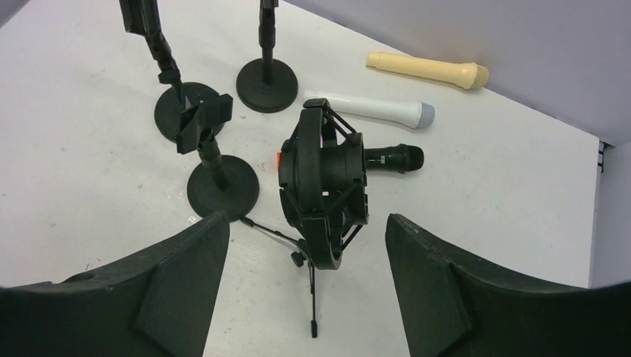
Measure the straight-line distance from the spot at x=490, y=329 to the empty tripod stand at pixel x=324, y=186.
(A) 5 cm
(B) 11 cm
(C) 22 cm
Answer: B
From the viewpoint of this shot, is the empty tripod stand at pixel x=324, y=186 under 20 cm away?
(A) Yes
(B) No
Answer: A
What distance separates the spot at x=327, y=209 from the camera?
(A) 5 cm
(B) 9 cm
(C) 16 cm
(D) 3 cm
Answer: C
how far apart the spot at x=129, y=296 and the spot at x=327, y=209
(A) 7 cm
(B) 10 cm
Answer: B
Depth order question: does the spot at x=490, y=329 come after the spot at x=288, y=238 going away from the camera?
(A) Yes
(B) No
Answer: B
